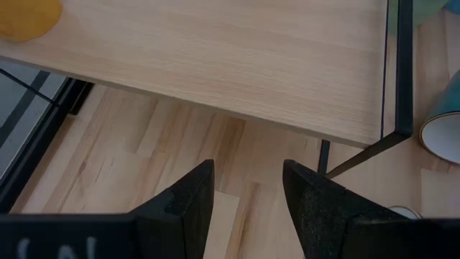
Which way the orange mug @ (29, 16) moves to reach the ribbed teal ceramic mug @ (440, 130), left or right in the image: right.
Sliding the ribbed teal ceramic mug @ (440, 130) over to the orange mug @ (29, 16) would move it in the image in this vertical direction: up.
